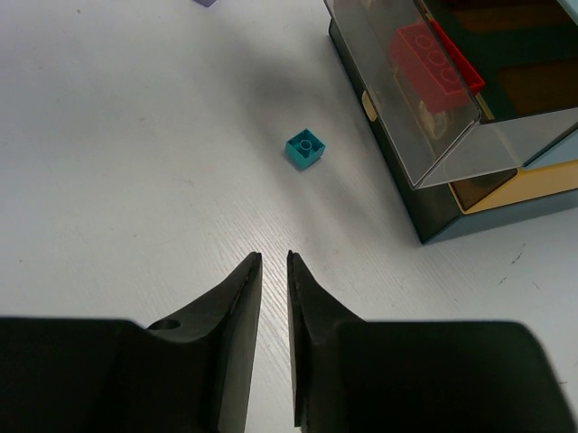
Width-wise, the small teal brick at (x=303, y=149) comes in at 1.5 inches.
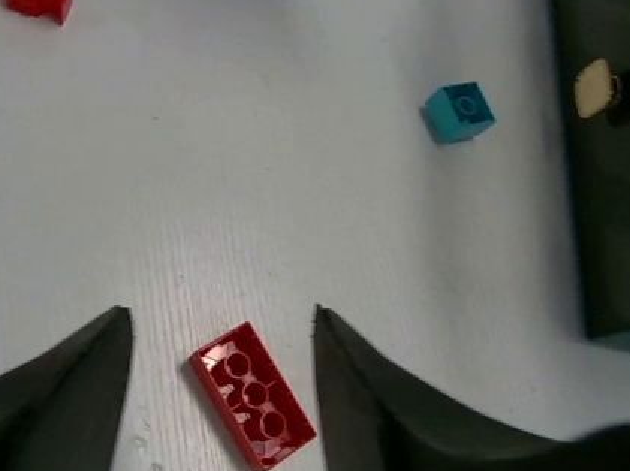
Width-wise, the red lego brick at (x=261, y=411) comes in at 1.3 inches.
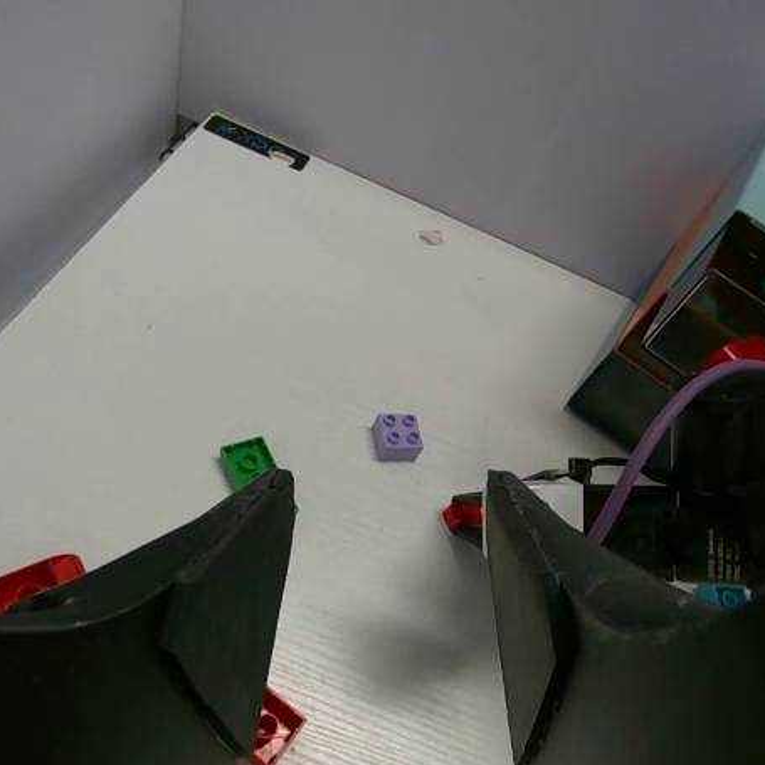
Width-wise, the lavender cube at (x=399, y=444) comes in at 1.4 inches.
